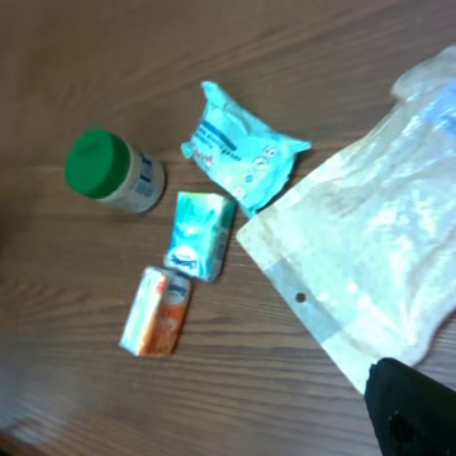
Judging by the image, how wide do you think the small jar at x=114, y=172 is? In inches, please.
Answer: ~2 inches
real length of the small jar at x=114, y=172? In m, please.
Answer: ~0.10 meters
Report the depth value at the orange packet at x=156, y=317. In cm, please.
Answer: ~36 centimeters
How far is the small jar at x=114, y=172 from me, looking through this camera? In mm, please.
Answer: ~376 millimeters
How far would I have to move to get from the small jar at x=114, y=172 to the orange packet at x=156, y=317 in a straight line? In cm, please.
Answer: ~13 centimeters
